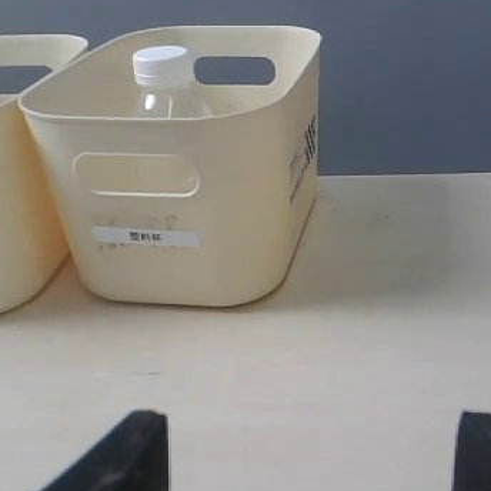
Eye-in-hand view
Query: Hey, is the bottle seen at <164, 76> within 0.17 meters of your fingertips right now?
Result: no
